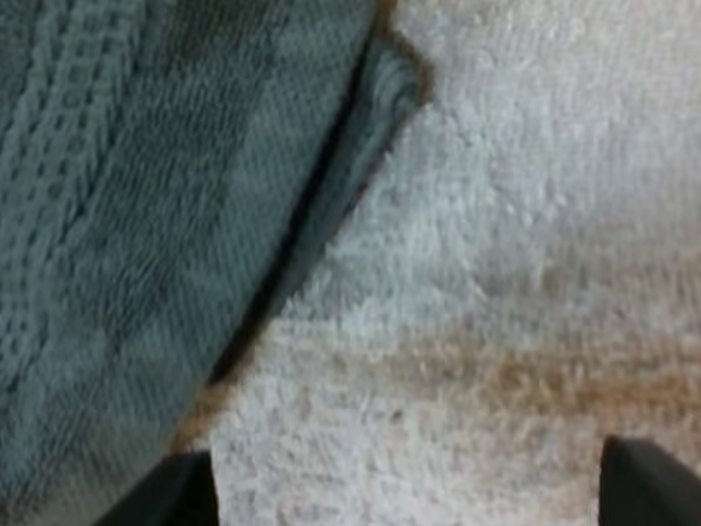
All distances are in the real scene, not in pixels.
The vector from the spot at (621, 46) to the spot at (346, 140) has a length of 55 millimeters.
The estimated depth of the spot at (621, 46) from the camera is 167 millimeters.
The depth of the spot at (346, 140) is 182 millimeters.
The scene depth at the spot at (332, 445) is 188 millimeters.
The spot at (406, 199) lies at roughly 182 millimeters from the camera.
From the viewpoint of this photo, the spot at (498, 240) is 175 millimeters away.
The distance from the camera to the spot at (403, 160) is 182 millimeters.
